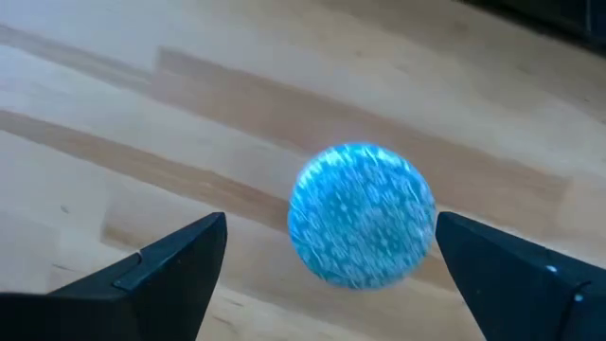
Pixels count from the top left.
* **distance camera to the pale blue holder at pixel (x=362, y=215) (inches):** 4.9
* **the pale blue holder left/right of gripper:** right
